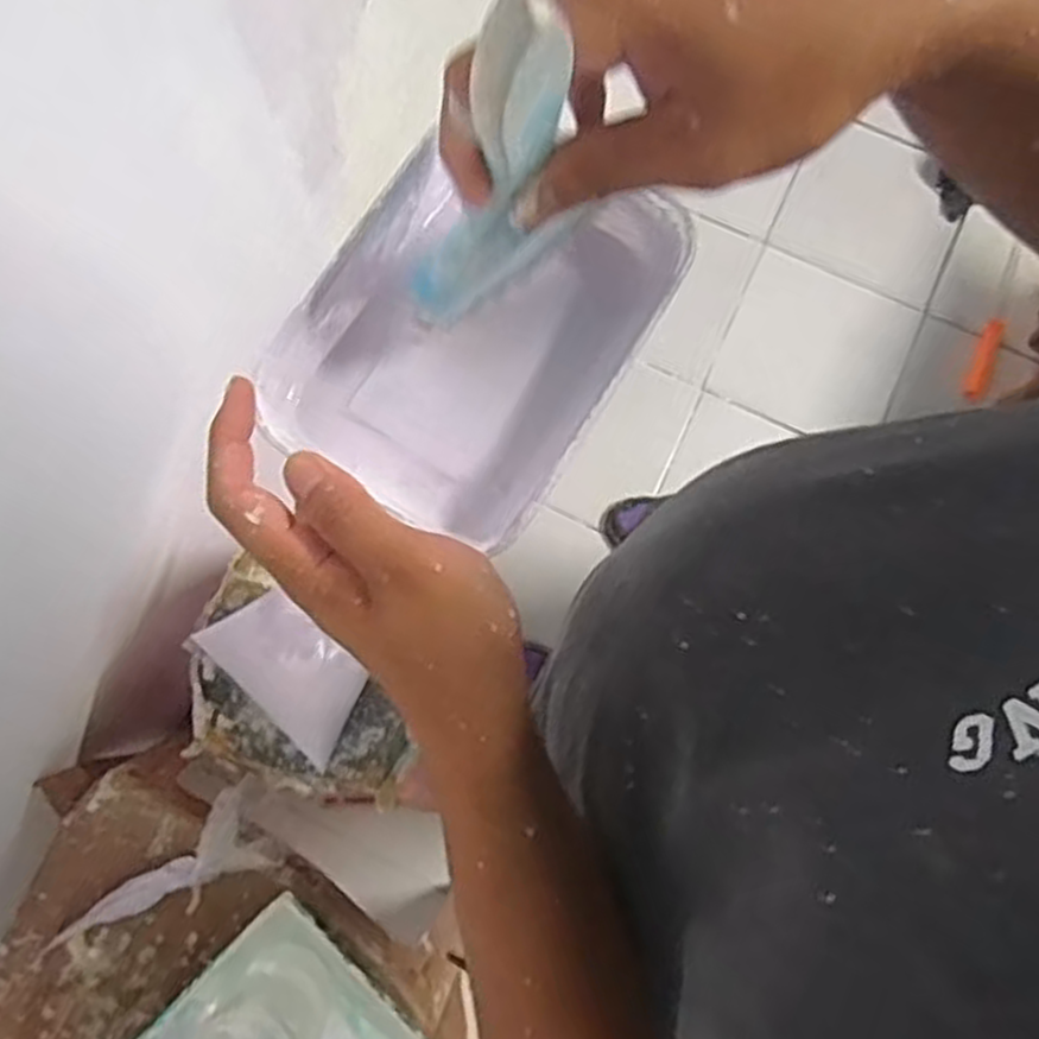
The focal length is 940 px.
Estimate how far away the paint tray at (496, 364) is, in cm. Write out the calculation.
Opposite edges: (639, 193), (418, 529)
True span ~ 16.4 cm
Span in the image = sqrt((639 - 418)**2 + (529 - 193)**2) = 402 px
Depth = focal length * true span / span in the image = 940 * 16.4 / 402 = 38.3 cm
